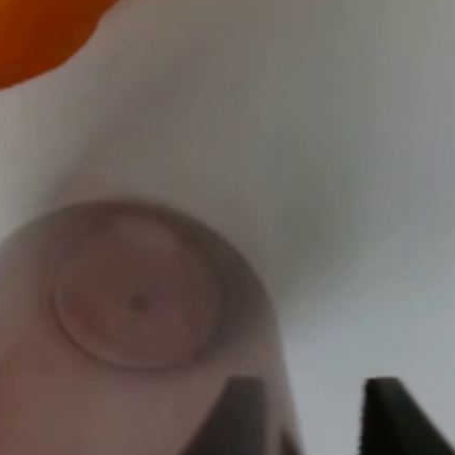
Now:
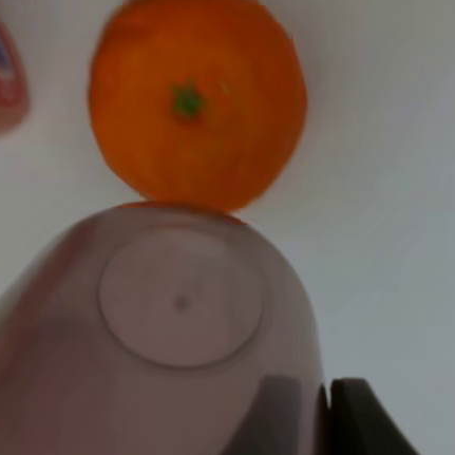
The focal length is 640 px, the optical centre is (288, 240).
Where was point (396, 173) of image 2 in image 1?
[364, 31]
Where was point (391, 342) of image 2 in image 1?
[363, 311]
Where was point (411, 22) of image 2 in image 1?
out of view
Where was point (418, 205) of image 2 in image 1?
[405, 89]
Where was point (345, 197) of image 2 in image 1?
[274, 81]
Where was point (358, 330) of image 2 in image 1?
[310, 297]
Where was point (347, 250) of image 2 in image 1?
[285, 174]
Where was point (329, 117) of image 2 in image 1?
out of view
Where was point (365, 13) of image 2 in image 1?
out of view
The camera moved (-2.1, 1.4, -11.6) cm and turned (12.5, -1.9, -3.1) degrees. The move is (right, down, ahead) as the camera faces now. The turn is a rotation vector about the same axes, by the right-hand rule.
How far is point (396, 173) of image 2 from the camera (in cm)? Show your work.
Match in image 1: (364, 31)
Lens distortion: small
With the camera's turn undone = (364, 31) rotated by (-12.5, 1.9, 3.1) degrees = (389, 181)
Parallax in y = 181 - 173 = 8 px, too small to triangulate
Estimated depth ≈ 26.3 cm
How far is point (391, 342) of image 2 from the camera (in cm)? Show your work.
Match in image 1: (363, 311)
Lens distortion: small
With the camera's turn undone = (363, 311) rotated by (-12.5, 1.9, 3.1) degrees = (381, 464)
Parallax in y = 464 - 342 = 122 px
Pixels from centre = 464 - 240 = 224 px
Depth = (focal length * move down - pixels from centre * move ahead) / parallax = (640 * 1.4 - 224 * (-11.6)) / 122 = (896 - (-2598.4)) / 122 = 3494.4 / 122 = 28.6 cm
